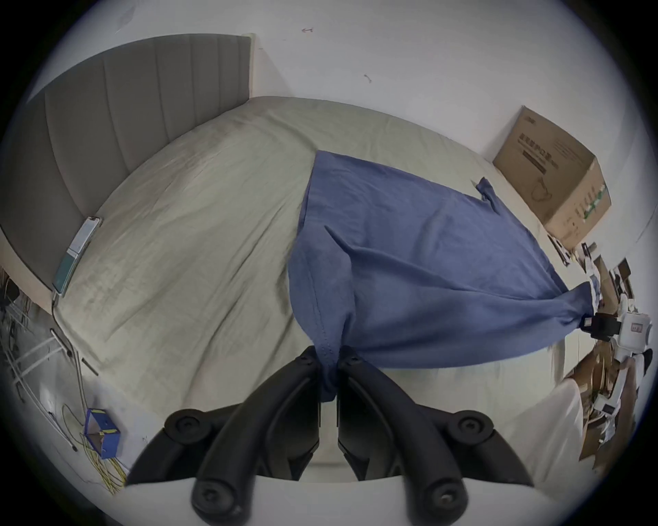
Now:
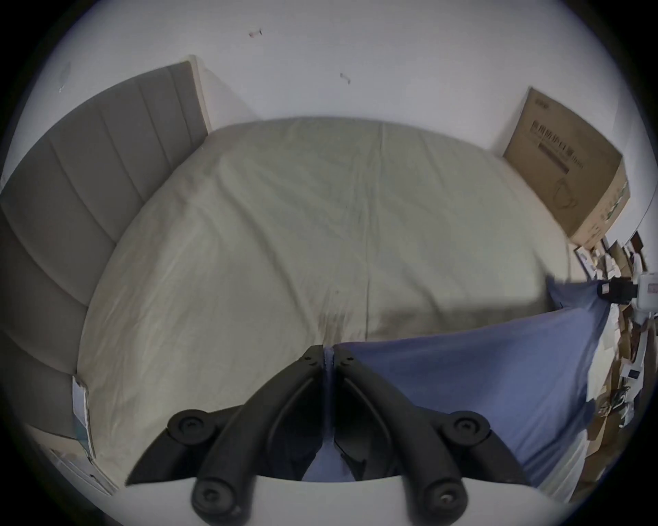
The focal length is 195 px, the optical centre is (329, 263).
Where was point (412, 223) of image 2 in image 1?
[401, 157]
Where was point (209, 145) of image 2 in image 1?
[252, 104]
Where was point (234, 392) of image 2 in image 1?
[273, 194]
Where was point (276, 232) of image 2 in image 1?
[312, 141]
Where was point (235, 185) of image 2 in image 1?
[282, 121]
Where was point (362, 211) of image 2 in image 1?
[368, 145]
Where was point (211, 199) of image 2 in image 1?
[263, 125]
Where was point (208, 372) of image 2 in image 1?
[254, 185]
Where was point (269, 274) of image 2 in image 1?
[307, 153]
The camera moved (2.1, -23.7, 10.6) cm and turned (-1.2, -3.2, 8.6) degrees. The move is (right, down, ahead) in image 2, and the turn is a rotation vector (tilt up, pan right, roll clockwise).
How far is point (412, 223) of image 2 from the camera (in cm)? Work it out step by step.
In image 1: (401, 157)
Lens distortion: too large to triangulate
Depth ≈ 30.7 cm
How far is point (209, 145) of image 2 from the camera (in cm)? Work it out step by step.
In image 1: (252, 104)
Lens distortion: too large to triangulate
Depth ≈ 52.7 cm
